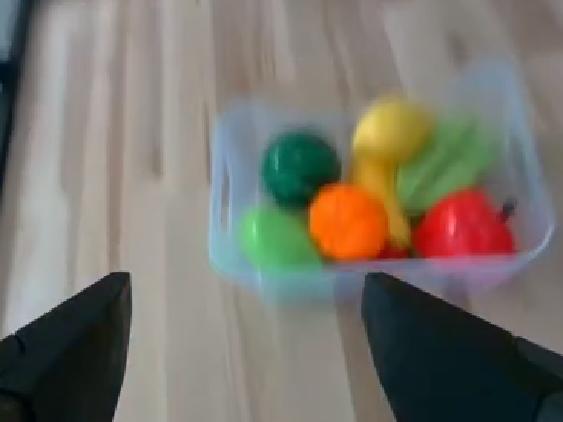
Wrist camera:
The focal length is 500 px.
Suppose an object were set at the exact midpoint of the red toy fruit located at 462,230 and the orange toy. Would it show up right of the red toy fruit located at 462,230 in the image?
No
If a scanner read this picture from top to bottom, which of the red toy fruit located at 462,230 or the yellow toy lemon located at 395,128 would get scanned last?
The red toy fruit
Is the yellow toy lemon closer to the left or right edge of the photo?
Right
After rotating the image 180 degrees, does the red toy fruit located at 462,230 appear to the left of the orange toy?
Yes
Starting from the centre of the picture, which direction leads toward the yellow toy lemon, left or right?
Right
